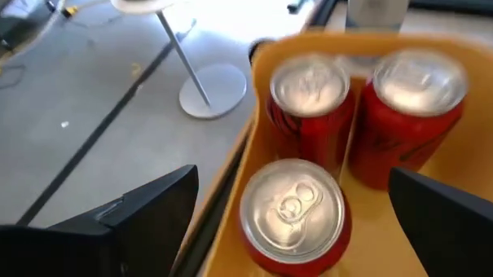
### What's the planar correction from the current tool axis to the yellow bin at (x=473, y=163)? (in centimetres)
Move the gripper 14.7cm to the right and 3.2cm down.

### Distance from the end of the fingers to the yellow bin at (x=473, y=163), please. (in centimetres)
Looks like 16.9cm.

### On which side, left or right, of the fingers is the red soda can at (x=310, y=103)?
The red soda can at (x=310, y=103)? right.

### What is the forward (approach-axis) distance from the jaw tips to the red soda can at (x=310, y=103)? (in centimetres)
7.8cm ahead.

